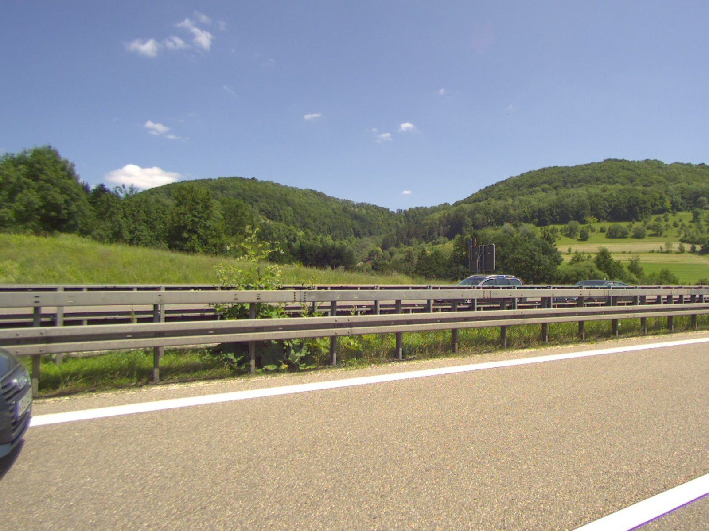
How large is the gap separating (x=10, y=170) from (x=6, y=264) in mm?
29930

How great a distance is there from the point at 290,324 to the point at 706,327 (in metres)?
12.2

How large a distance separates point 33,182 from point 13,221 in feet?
17.3

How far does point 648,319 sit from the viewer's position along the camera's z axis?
12.7m

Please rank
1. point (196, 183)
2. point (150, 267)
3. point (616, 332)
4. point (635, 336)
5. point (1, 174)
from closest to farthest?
point (635, 336) → point (616, 332) → point (150, 267) → point (1, 174) → point (196, 183)

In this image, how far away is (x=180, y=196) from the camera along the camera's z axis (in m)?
59.1

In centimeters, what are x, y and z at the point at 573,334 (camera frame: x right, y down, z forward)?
(531, 160, 1025)

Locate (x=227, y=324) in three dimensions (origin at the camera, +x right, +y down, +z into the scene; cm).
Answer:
(-179, 80, 633)

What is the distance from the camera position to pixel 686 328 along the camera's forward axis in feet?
38.4

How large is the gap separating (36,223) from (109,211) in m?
7.47

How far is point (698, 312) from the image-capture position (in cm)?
1354

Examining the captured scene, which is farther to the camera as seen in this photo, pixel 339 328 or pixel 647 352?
pixel 647 352

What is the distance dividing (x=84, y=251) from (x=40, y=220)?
27.9 m

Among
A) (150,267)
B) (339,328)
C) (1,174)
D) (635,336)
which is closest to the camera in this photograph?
(339,328)

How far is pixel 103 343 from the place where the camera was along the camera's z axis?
5.65 metres

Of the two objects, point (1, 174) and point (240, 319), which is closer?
point (240, 319)

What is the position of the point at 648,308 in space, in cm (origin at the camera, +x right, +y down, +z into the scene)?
(783, 110, 1111)

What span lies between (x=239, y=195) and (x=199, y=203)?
12.7 meters

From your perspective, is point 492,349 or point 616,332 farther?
point 616,332

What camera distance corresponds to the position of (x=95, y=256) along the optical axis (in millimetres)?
26681

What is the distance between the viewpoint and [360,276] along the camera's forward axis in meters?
33.6

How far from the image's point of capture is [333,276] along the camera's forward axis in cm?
3235

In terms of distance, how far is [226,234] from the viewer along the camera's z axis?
64.0 metres
